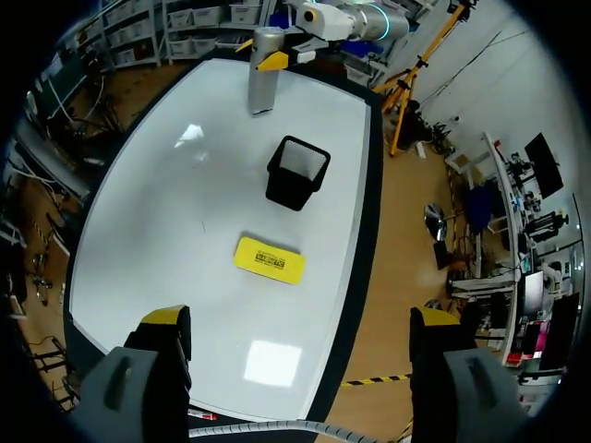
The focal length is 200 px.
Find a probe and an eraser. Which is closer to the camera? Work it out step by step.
Probe: pixel (263, 82), depth ≈ 26.6 cm
Eraser: pixel (269, 259), depth ≈ 29.5 cm
Comparison: 26.6 < 29.5
Closer: probe
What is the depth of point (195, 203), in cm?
31.5
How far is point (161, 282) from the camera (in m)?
0.263
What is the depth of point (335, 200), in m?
0.382
